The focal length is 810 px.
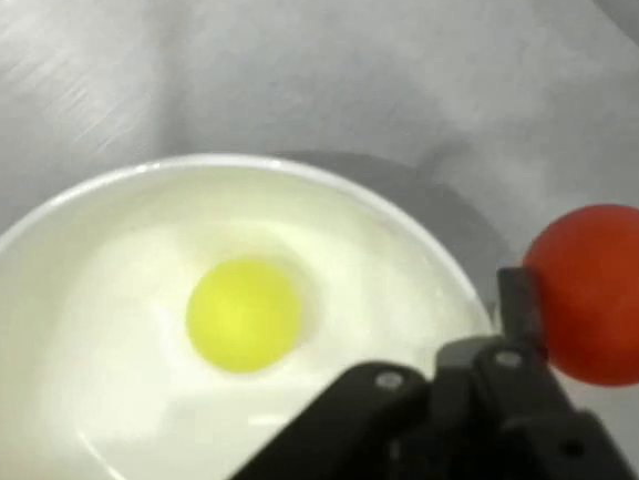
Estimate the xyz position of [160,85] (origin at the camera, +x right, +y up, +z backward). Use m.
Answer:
(-0.056, 0.056, -0.307)

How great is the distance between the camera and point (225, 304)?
286 mm

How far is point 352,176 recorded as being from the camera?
12.36 inches

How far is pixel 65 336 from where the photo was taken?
0.308 m

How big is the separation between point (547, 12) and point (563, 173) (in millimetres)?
62

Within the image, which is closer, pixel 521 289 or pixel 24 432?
pixel 521 289

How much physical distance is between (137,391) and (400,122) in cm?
14.1

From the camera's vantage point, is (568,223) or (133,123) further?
(133,123)

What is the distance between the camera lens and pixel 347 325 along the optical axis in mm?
314

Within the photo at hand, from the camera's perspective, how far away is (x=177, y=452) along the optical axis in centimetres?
32.9

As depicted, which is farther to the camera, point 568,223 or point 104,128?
point 104,128

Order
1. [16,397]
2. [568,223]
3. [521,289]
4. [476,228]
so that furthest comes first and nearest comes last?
1. [476,228]
2. [16,397]
3. [568,223]
4. [521,289]

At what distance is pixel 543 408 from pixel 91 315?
0.757 ft

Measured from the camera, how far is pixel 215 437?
33.0 cm

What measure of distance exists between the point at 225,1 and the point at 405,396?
21.5cm

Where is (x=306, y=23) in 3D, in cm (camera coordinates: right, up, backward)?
(-0.4, 7.8, -29.8)

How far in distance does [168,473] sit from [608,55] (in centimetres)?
23.2

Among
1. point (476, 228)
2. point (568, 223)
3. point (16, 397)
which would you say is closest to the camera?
point (568, 223)

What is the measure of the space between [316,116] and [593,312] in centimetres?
17.2

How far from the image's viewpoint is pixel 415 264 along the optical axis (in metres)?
0.264

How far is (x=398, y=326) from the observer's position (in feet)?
0.998

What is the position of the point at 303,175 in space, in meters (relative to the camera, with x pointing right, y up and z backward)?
(-0.004, 0.018, -0.236)

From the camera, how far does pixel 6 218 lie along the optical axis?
0.324 meters
